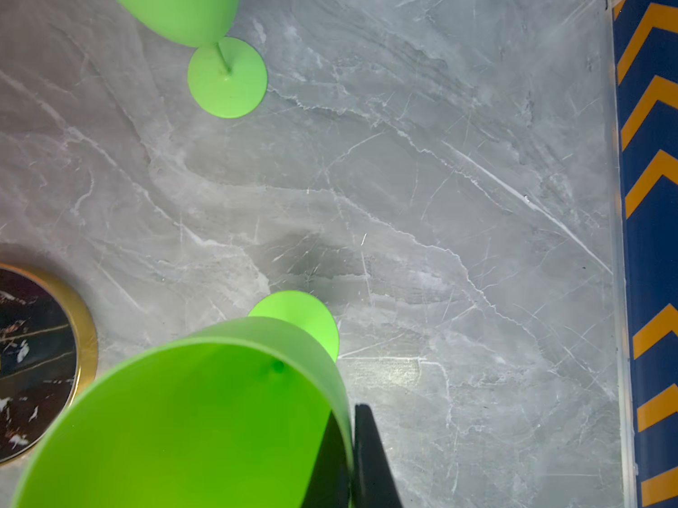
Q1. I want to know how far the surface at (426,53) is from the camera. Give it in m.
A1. 0.313 m

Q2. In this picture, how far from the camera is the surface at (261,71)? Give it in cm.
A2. 29.8 cm

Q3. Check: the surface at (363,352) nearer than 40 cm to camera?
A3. yes

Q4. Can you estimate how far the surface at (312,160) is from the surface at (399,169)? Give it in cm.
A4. 8.9 cm

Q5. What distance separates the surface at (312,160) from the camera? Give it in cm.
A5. 30.2 cm

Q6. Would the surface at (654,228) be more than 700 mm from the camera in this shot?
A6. no

